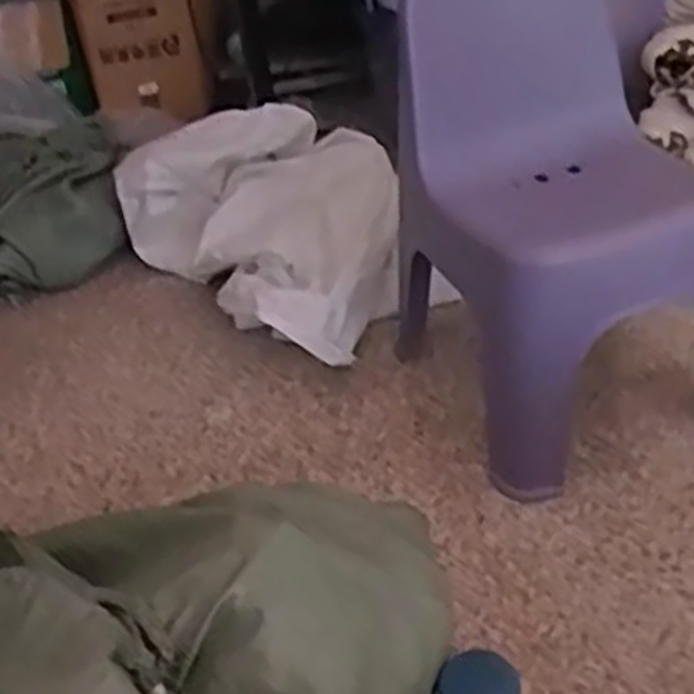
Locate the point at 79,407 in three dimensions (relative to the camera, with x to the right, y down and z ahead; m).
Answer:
(-0.365, 0.082, 1.376)

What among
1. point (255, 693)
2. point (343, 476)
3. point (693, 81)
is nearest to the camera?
point (255, 693)

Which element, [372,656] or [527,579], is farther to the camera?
[527,579]

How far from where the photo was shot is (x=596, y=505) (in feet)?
3.86

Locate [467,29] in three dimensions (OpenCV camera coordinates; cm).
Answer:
(13.7, -36.1, 113.9)

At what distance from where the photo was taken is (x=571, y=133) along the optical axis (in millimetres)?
1218

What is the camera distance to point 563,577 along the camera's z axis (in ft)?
3.61

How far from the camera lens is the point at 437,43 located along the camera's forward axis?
3.741 ft

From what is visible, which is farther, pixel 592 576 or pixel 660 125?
pixel 660 125

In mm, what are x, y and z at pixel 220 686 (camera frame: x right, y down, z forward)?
(-88, 235, 700)

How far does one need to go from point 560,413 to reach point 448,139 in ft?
1.15

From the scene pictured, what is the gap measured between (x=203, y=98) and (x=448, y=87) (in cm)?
73.6

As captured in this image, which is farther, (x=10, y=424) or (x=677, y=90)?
(x=677, y=90)

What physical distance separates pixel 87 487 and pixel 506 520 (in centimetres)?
51.5

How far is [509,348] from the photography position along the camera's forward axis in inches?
44.45

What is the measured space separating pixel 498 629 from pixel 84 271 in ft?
2.74

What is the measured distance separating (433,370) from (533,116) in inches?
14.22

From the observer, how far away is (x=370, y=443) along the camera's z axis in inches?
50.21

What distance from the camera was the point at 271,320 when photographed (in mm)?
1302

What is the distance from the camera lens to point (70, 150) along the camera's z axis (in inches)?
61.35

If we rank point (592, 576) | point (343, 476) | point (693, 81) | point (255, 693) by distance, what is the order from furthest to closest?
1. point (693, 81)
2. point (343, 476)
3. point (592, 576)
4. point (255, 693)

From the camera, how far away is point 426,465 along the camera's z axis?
124.4cm

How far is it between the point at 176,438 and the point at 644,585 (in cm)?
59.1
